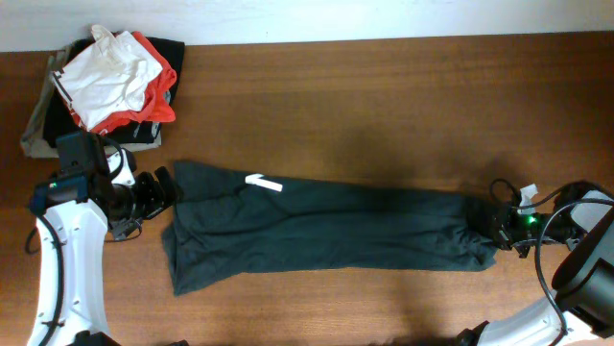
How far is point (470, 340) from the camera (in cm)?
70.4
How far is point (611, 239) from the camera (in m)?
0.491
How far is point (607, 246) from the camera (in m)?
0.490
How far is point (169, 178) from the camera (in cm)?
72.3
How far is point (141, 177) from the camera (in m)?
0.710
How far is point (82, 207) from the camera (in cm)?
50.8
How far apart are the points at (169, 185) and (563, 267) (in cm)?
57.9
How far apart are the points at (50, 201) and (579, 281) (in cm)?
61.5
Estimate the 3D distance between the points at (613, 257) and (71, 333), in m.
0.570
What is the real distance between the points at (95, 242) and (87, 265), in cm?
4.2
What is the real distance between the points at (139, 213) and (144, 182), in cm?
5.2
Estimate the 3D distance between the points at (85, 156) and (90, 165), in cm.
1.5
